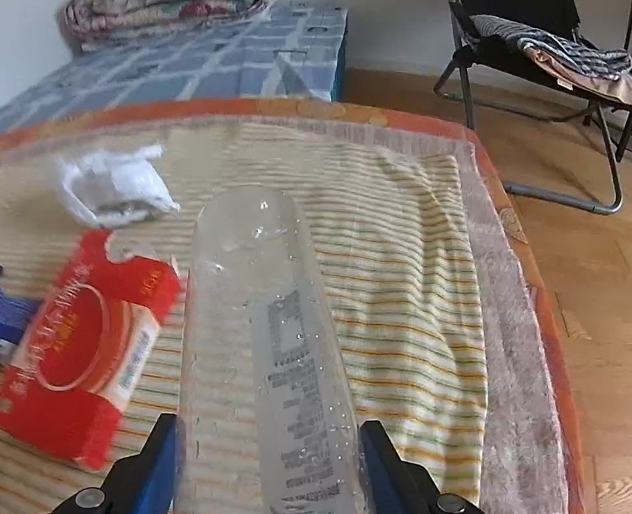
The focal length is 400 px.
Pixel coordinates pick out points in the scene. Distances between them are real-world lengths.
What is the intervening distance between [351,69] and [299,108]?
1.337 metres

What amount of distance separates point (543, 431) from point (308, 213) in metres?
0.227

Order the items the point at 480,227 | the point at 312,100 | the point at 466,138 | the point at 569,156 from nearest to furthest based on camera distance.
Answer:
the point at 480,227, the point at 466,138, the point at 312,100, the point at 569,156

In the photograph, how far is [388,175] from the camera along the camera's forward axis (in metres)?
0.353

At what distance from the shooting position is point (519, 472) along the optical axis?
17.4 cm

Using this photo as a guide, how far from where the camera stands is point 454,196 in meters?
0.336

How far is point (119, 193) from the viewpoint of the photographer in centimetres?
27.0

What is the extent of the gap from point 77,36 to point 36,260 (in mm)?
1420

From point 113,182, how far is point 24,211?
0.515 ft

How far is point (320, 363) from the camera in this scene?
0.109 metres

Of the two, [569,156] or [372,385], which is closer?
[372,385]

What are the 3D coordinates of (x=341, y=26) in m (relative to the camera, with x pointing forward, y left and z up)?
(1.067, -0.099, 0.713)

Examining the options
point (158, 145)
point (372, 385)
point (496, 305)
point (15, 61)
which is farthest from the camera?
point (15, 61)

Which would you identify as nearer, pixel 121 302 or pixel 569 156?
pixel 121 302

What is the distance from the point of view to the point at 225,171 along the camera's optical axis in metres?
0.351

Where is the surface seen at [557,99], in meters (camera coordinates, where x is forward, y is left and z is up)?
(1.488, -1.133, 0.769)

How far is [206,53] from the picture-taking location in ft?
2.781

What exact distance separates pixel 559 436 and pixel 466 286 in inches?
4.73

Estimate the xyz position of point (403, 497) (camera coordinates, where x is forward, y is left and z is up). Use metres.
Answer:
(0.075, -0.021, -0.053)

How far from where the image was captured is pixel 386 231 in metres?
0.295

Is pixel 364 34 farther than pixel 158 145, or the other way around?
pixel 364 34

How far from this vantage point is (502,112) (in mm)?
1369

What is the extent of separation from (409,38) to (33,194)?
1.629 meters
